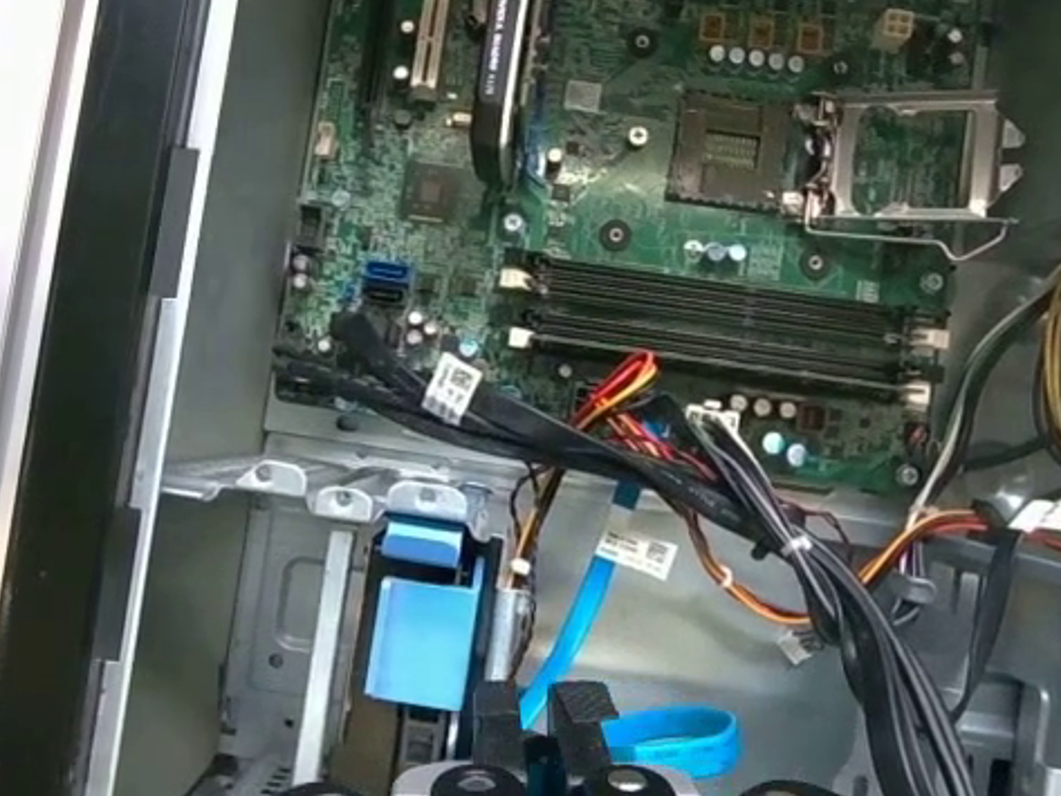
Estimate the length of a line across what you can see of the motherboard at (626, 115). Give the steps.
Actual size: about 24.6 cm
Opposite edges: (324, 66), (997, 177)
Apparent size = sqrt((997 - 324)^2 + (177 - 66)^2) = 682 px
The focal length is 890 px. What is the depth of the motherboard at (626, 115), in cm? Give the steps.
Distance = focal length * actual size / apparent size = 890 * 24.6 / 682 = 32.1 cm
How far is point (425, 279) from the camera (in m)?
0.333
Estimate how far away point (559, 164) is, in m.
0.330
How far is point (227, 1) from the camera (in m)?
0.189
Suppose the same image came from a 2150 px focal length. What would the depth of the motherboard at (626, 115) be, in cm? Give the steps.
Distance = focal length * actual size / apparent size = 2150 * 24.6 / 682 = 77.6 cm
